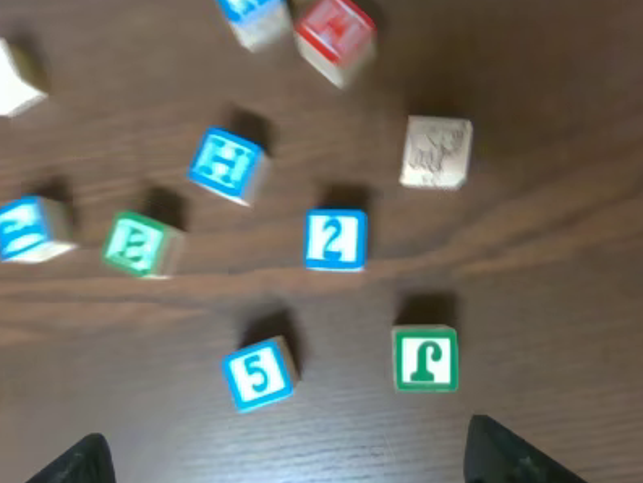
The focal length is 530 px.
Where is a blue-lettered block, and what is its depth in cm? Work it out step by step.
Location: (227, 170)
Edge pixels: (217, 191), (243, 139)
Apparent size = sqrt((243 - 217)^2 + (191 - 139)^2) = 58 px
Actual size: about 3.0 cm
Distance from the camera = focal length * actual size / apparent size = 530 * 3.0 / 58 = 27.4 cm
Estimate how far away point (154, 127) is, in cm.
31.6
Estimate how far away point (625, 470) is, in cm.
26.6
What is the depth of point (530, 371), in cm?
27.6
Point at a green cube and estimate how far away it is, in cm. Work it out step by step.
Location: (426, 359)
Edge pixels: (425, 326), (425, 391)
Apparent size = 391 - 326 = 65 px
Actual size: about 3.2 cm
Distance from the camera = focal length * actual size / apparent size = 530 * 3.2 / 65 = 26.1 cm
